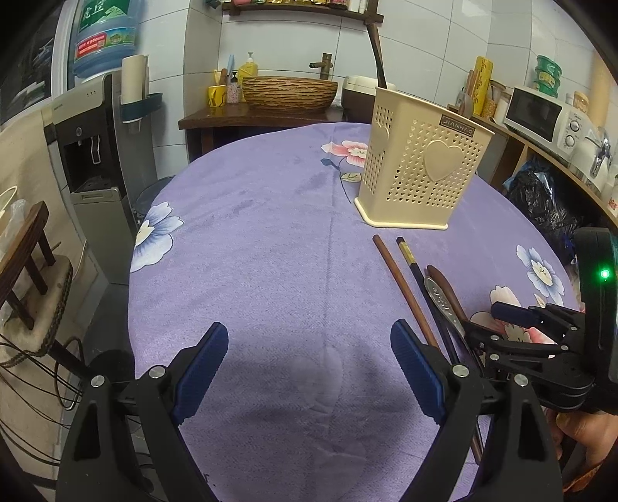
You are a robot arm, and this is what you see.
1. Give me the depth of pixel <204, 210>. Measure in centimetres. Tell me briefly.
Around 25.2 cm.
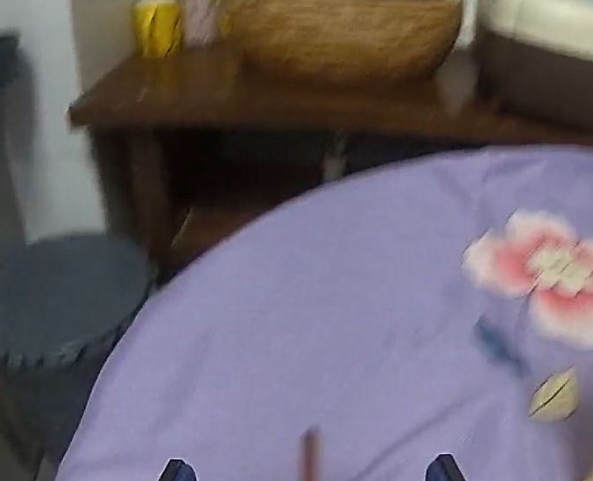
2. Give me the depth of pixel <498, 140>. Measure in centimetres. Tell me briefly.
Around 70.2 cm.
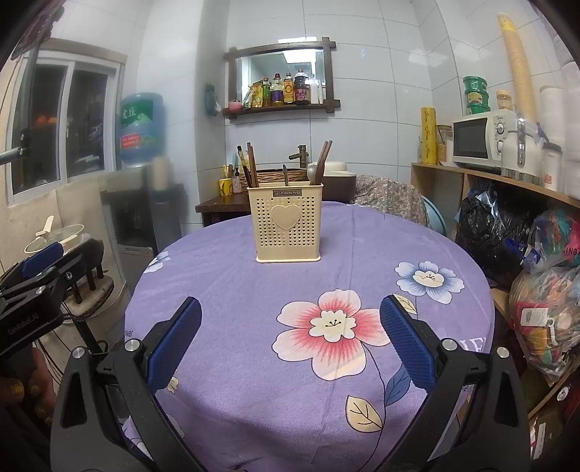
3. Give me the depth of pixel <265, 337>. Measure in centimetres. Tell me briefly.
Around 25.9 cm.
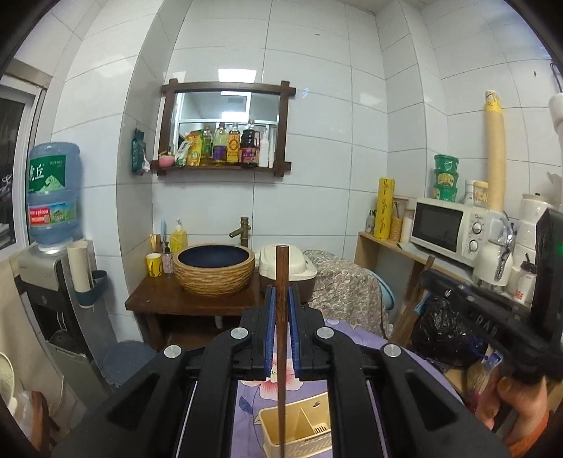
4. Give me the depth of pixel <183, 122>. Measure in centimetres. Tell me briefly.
Around 100.7 cm.
